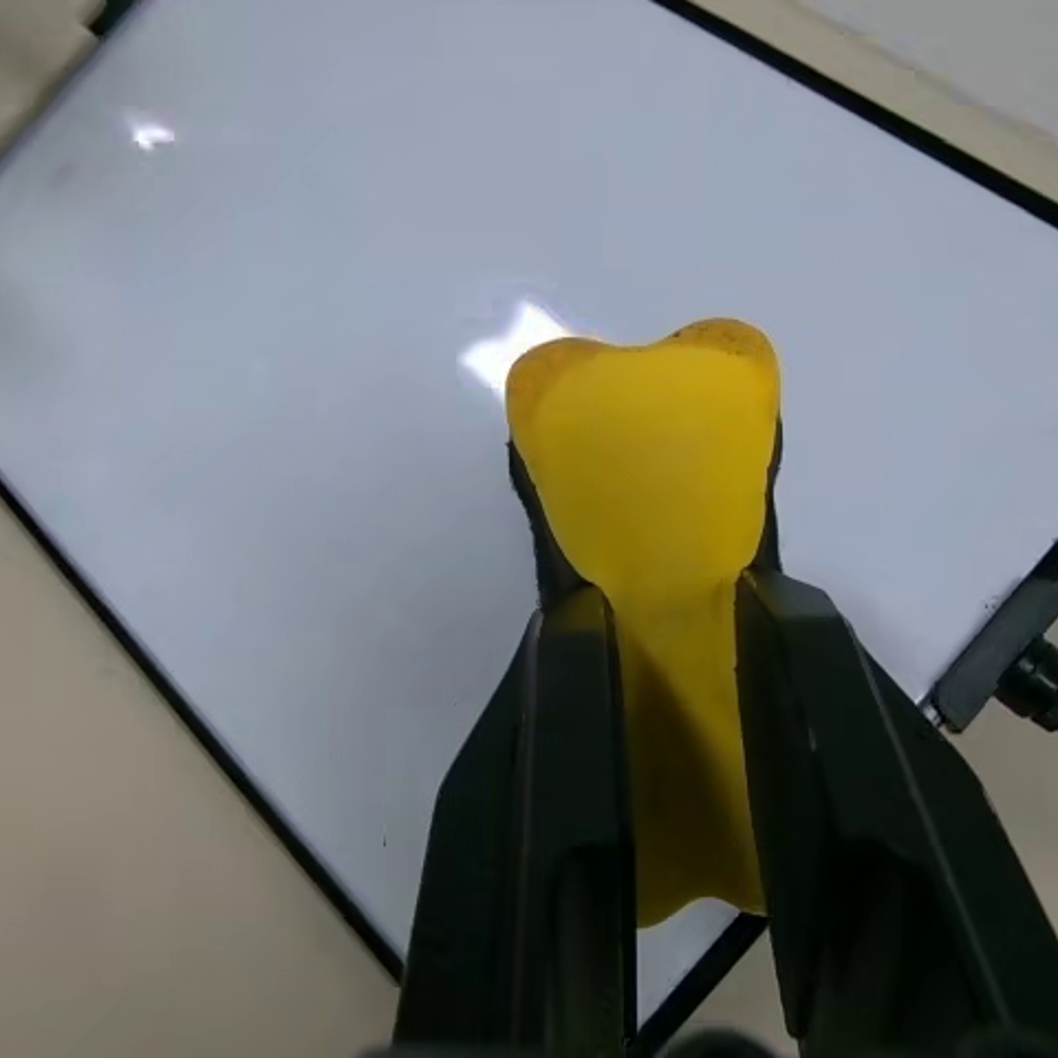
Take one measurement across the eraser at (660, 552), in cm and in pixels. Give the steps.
True size ~ 6.4 cm
Opposite edges: (637, 345), (700, 897)
Size in the image = sqrt((700 - 637)**2 + (897 - 345)**2) = 556 px
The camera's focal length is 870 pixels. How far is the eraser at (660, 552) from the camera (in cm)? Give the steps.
Distance from the camera = focal length * true size / size in the image = 870 * 6.4 / 556 = 10.0 cm
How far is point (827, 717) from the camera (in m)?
0.070
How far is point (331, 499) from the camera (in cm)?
19.3
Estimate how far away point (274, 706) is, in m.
0.190
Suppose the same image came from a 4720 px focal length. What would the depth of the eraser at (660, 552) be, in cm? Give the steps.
Distance from the camera = focal length * true size / size in the image = 4720 * 6.4 / 556 = 54.3 cm
